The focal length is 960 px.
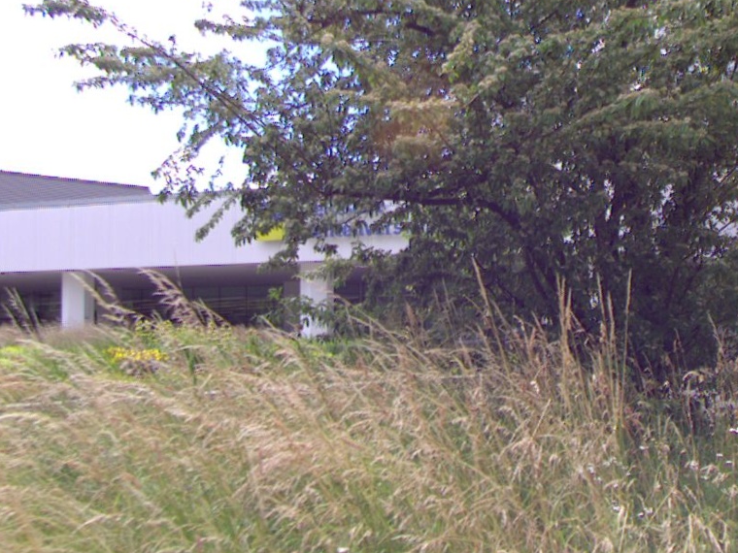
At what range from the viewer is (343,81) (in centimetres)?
484

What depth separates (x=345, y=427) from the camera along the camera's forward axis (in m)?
4.46

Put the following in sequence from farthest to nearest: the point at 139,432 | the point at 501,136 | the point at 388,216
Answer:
the point at 388,216 → the point at 501,136 → the point at 139,432

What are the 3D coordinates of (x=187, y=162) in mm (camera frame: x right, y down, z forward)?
(-1499, -908, 8193)

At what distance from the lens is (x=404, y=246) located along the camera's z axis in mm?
8925

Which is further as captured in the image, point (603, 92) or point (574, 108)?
point (574, 108)

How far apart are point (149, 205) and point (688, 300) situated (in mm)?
28627

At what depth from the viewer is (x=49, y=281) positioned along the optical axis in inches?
1726

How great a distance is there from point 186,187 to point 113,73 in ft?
4.48

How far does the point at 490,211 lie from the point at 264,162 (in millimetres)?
1930

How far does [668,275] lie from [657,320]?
48 centimetres

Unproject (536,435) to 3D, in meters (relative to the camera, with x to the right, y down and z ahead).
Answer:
(0.94, 0.85, 5.31)

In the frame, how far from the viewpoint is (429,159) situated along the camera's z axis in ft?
21.5

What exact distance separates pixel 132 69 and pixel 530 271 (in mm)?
3651

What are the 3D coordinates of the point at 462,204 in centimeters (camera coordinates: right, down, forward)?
(70, -52, 712)

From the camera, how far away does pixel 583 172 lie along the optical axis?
7105mm

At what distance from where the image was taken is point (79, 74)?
7071mm

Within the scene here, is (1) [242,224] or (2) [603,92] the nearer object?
(2) [603,92]

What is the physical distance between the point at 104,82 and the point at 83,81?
15cm

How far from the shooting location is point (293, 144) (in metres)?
6.91

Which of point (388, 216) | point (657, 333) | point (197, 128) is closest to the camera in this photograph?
point (657, 333)

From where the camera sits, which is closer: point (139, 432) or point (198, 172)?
point (139, 432)

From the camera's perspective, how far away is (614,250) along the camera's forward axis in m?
7.53
